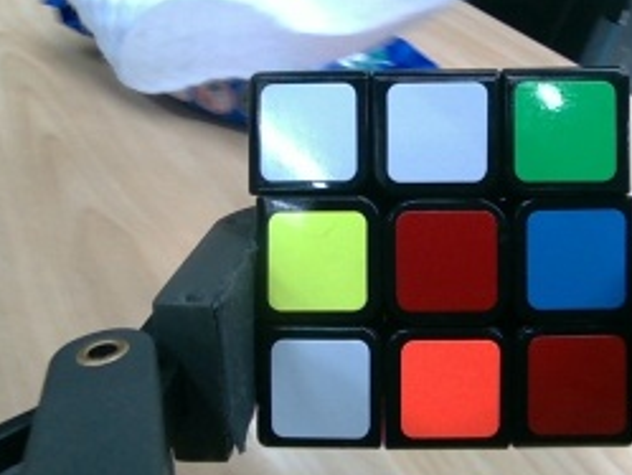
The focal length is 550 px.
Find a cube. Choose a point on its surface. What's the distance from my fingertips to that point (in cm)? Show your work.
Where the fingertips would meet: at (432, 242), depth ≈ 11.2 cm
Cube: at (442, 255), depth ≈ 8.3 cm
Ahead = object depth - fingertip depth = 8.3 - 11.2 = -2.9 cm
Right of the fingertips ≈ -0.1 cm
Down from the fingertips ≈ 0.0 cm
Straight-line distance = sqrt(ahead^2 + right^2 + down^2) = sqrt((-2.9)^2 + (-0.1)^2 + 0.0^2) = 2.9 cm
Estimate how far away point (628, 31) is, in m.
1.718
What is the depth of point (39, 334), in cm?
17.1
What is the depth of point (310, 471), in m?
0.158
